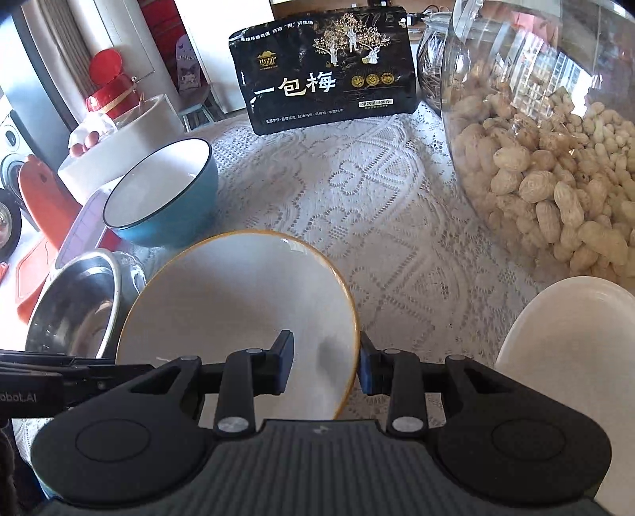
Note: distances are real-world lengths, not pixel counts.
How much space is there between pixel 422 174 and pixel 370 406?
226 mm

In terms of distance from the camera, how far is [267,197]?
31.4 centimetres

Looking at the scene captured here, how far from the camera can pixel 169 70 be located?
134.0cm

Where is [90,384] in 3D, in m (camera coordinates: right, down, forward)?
(-0.111, 0.056, 0.102)

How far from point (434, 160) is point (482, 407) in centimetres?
29.5

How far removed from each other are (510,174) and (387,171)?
0.169 meters

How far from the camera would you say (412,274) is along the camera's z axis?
0.222 m

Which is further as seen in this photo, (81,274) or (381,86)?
(381,86)

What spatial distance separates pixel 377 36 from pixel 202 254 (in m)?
0.354

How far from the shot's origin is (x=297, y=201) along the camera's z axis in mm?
300

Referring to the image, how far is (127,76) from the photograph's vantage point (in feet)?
3.125

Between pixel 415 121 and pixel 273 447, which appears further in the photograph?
pixel 415 121

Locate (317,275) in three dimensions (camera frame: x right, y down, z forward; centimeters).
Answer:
(-0.1, 0.4, 14.4)

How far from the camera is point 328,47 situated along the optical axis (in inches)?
12.19

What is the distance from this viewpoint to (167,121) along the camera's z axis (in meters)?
0.390

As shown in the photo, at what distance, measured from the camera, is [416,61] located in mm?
315

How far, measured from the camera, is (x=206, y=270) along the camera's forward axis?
0.171m

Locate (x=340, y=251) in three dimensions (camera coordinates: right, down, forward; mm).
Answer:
(17, -13, 252)

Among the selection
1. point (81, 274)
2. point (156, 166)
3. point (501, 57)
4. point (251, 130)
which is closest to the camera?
point (501, 57)

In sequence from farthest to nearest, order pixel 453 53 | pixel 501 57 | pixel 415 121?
1. pixel 415 121
2. pixel 453 53
3. pixel 501 57

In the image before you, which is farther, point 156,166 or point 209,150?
point 156,166

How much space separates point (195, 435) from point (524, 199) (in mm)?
183

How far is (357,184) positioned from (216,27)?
1485 mm
